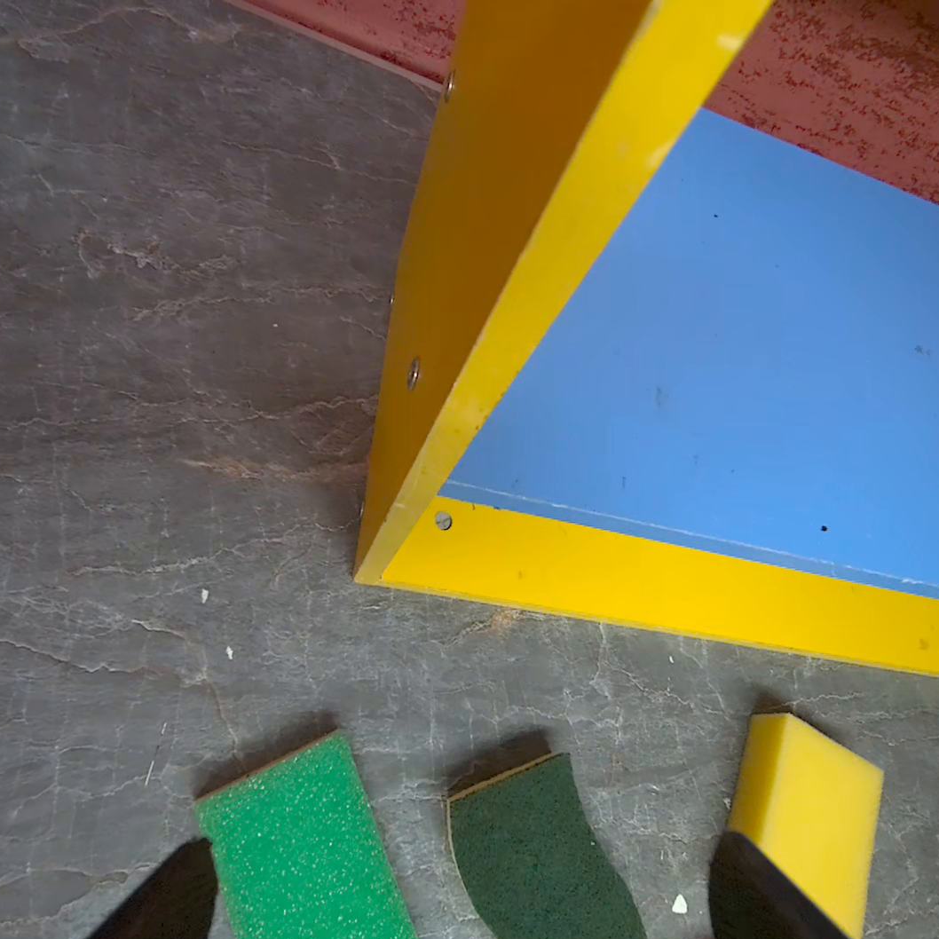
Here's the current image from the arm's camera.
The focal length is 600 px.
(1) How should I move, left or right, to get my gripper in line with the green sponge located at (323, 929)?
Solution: In this image, the green sponge located at (323, 929) sits on the gripper's left.
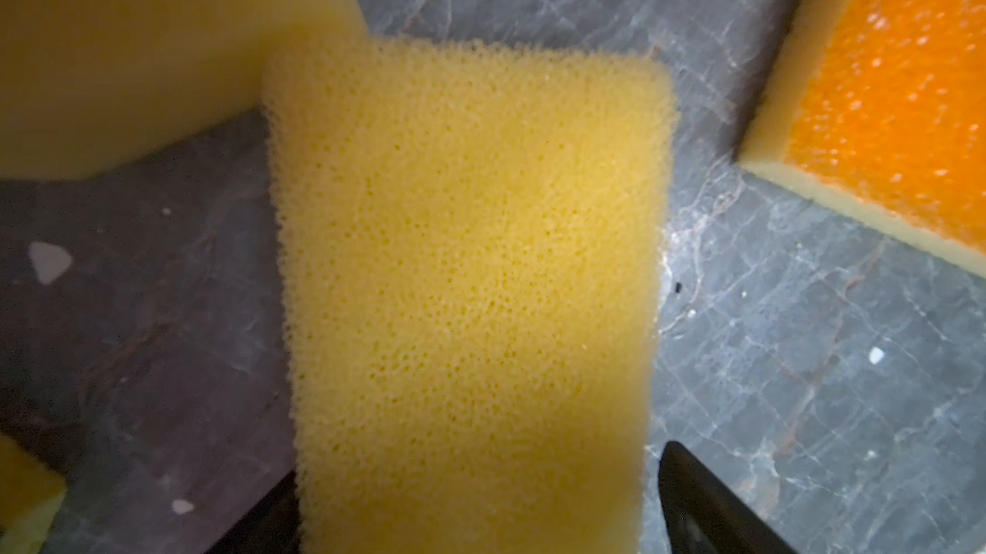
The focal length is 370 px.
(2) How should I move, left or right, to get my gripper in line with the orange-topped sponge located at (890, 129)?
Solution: In this image, the orange-topped sponge located at (890, 129) sits on the gripper's right.
